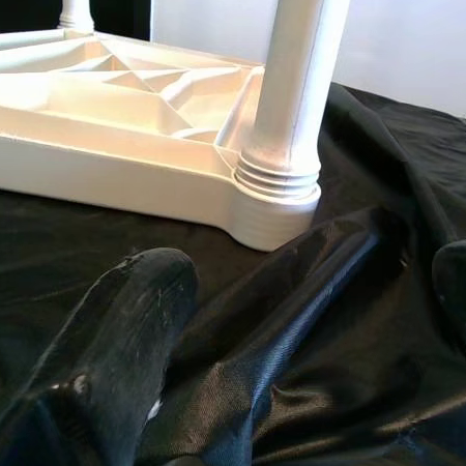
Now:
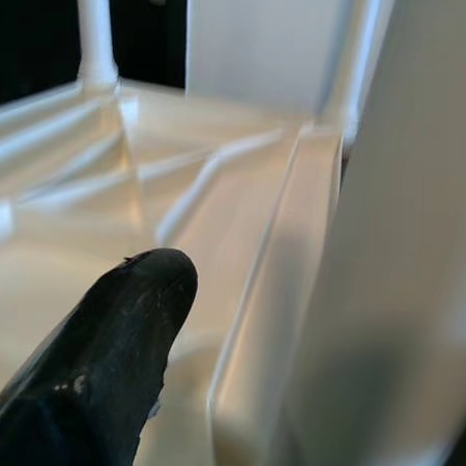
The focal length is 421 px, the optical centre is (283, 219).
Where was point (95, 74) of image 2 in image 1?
[75, 24]
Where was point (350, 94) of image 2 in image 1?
hidden
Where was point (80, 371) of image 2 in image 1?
on the gripper
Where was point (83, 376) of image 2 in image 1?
on the gripper
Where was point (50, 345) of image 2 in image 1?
on the gripper
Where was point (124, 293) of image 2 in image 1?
on the gripper
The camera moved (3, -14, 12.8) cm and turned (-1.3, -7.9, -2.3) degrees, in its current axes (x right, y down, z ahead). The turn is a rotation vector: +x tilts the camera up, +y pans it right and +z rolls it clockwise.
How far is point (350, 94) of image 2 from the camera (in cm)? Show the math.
Same point in image 1: hidden, so can't triangulate
Depth ≈ 52.4 cm
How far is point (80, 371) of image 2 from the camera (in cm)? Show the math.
Same point in image 1: it moves with the camera, so can't triangulate
Depth ≈ 5.8 cm
